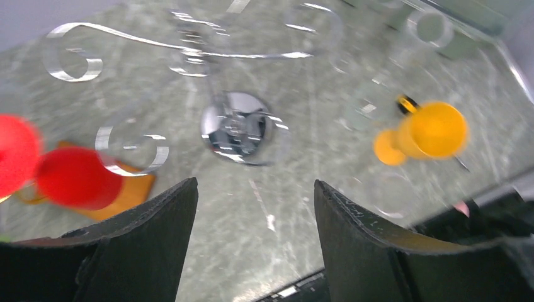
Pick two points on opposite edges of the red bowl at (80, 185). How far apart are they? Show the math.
True span ≈ 7.3 cm
Edges: (74, 207), (84, 147)
Span in the image = √((84 − 74)² + (207 − 147)²) = 61 px
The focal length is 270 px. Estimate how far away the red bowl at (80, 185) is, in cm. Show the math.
Distance = focal length × true span ÷ span in the image = 270 × 7.3 ÷ 61 = 32.3 cm
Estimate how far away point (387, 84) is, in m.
0.574
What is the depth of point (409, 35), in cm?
40.9
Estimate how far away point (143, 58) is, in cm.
59.0
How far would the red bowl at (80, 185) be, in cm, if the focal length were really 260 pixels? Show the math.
Distance = focal length × true span ÷ span in the image = 260 × 7.3 ÷ 61 = 31.1 cm
